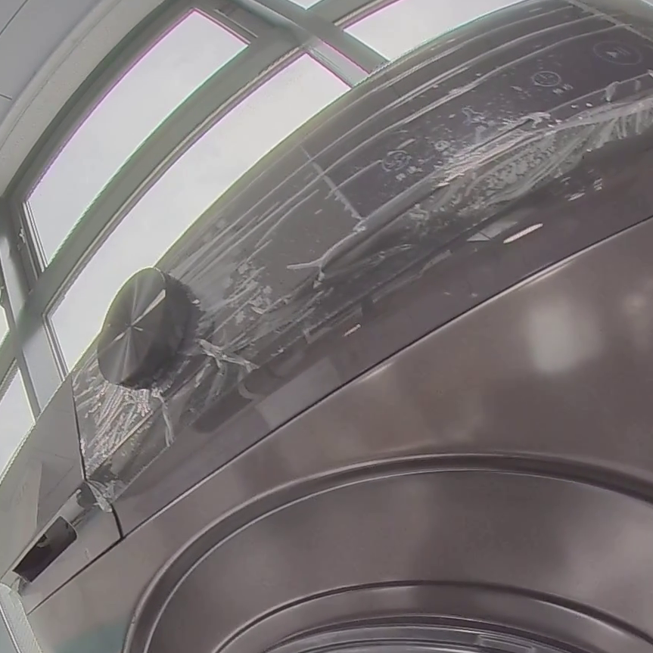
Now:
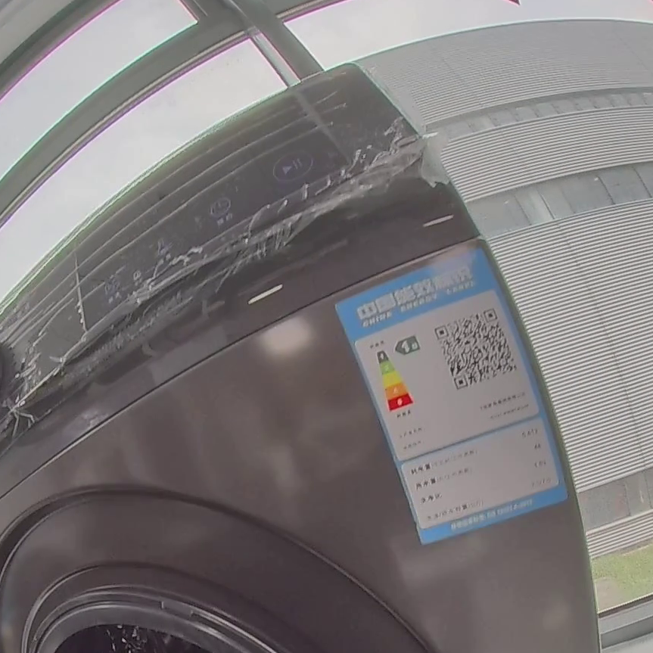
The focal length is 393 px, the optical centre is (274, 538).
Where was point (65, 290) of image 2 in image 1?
[297, 185]
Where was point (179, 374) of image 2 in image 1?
[536, 273]
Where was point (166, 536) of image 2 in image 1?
[499, 531]
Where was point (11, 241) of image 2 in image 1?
[97, 278]
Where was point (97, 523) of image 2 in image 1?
[365, 520]
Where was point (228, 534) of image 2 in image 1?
[615, 517]
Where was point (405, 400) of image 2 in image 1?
out of view
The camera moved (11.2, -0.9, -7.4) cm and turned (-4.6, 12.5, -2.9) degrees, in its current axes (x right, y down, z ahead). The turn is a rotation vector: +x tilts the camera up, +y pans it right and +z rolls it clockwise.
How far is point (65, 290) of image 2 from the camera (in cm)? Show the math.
In image 1: (297, 185)
Lens distortion: too large to triangulate
Depth by eye ≈ 18.7 cm
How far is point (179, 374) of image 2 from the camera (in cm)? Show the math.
In image 1: (536, 273)
Lens distortion: too large to triangulate
Depth by eye ≈ 17.9 cm
